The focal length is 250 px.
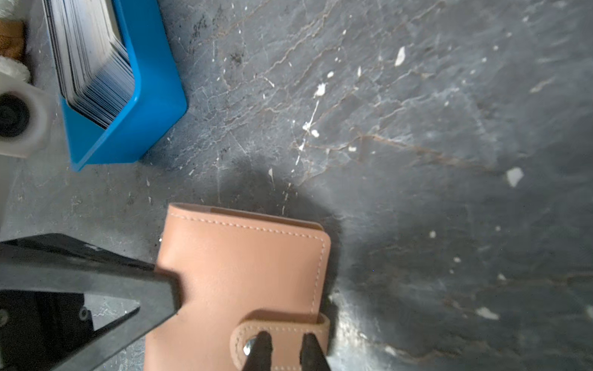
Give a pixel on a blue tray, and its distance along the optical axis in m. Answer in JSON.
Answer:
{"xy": [152, 102], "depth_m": 0.151}

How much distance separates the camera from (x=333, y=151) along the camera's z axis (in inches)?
4.96

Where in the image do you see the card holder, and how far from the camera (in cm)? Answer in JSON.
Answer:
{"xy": [238, 271], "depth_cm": 11.0}

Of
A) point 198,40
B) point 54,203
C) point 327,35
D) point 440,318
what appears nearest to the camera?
point 440,318

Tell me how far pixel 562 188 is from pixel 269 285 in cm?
11.1

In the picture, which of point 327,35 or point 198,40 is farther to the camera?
point 198,40

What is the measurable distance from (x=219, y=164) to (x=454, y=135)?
0.418ft

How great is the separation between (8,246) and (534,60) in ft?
0.69

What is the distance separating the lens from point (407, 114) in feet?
0.36

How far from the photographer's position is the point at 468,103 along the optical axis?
0.332 ft

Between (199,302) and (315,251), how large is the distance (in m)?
0.06

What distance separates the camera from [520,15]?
0.314 feet

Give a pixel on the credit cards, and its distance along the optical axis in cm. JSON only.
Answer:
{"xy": [89, 51], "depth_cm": 14.9}

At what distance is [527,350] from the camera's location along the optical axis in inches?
3.49

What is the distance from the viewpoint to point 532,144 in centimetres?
9.2

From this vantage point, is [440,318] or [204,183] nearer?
[440,318]

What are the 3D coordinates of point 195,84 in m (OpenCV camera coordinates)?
(-0.070, -0.065, 0.176)

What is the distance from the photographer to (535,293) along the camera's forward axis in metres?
0.09

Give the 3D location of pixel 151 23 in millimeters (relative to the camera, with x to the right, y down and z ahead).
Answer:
(-101, -104, 178)

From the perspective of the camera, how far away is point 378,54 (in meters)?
0.12
